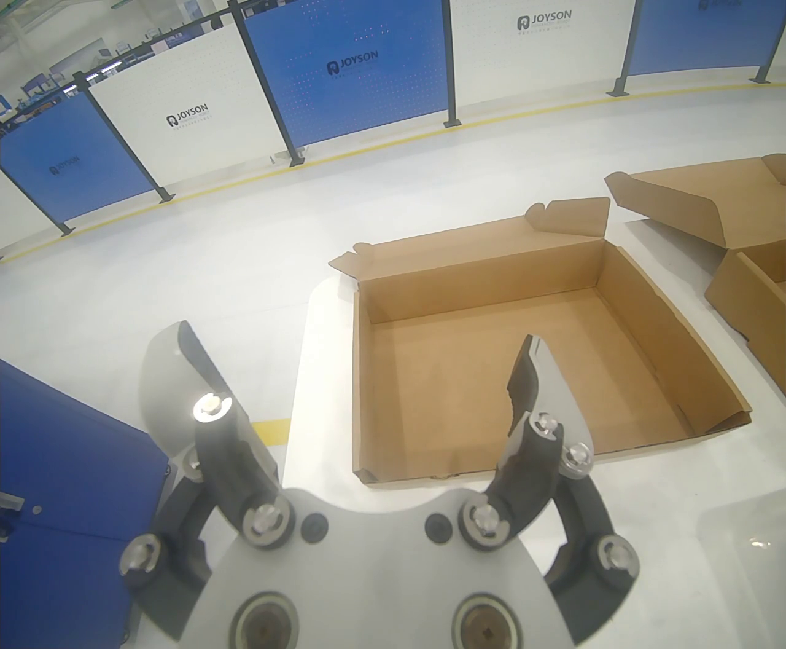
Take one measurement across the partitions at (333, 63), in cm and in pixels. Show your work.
Real size ~ 144.3 cm
Endpoints: (266, 81), (444, 36)
Size in the image = sqrt((444 - 266)**2 + (81 - 36)**2) = 184 px
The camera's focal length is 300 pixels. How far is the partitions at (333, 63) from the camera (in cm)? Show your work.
Distance = focal length * real size / size in the image = 300 * 144.3 / 184 = 235.3 cm
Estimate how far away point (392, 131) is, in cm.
272.6
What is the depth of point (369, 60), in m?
2.22
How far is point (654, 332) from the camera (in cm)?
28.7
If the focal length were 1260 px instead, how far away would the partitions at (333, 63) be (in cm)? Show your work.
Distance = focal length * real size / size in the image = 1260 * 144.3 / 184 = 988.1 cm
